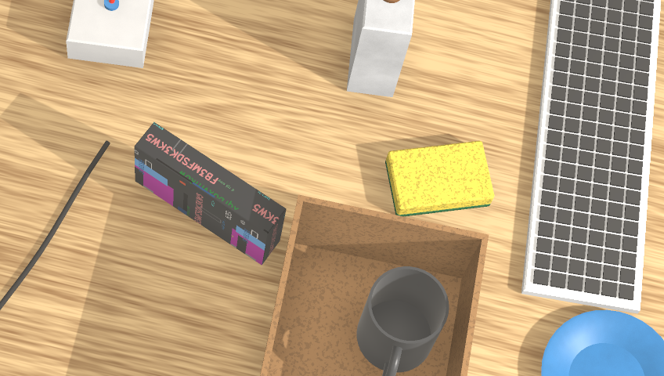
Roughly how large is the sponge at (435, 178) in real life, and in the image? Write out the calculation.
Actual span ≈ 11.2 cm
Edges: (390, 184), (489, 172)
Span in the image = √((489 - 390)² + (184 - 172)²) = 100 px
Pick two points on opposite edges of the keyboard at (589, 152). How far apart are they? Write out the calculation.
Actual span ≈ 13.1 cm
Edges: (536, 149), (650, 156)
Span in the image = √((650 - 536)² + (156 - 149)²) = 114 px
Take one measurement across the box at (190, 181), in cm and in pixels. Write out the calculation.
Actual span ≈ 18.5 cm
Edges: (135, 144), (279, 240)
Span in the image = √((279 - 135)² + (240 - 144)²) = 173 px
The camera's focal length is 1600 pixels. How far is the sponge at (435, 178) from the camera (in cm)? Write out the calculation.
Distance from the camera = focal length · actual span / span in the image = 1600 · 11.2 / 100 = 179.2 cm
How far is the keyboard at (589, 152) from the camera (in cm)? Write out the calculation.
Distance from the camera = focal length · actual span / span in the image = 1600 · 13.1 / 114 = 183.9 cm
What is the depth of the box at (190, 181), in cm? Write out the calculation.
Distance from the camera = focal length · actual span / span in the image = 1600 · 18.5 / 173 = 171.1 cm
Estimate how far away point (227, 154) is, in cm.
177.9
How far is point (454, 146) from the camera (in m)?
1.78
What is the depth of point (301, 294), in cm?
171.9
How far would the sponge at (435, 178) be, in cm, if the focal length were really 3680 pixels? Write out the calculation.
Distance from the camera = focal length · actual span / span in the image = 3680 · 11.2 / 100 = 412.2 cm
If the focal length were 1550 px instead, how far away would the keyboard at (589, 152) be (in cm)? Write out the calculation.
Distance from the camera = focal length · actual span / span in the image = 1550 · 13.1 / 114 = 178.1 cm
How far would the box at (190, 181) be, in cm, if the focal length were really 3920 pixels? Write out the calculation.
Distance from the camera = focal length · actual span / span in the image = 3920 · 18.5 / 173 = 419.2 cm
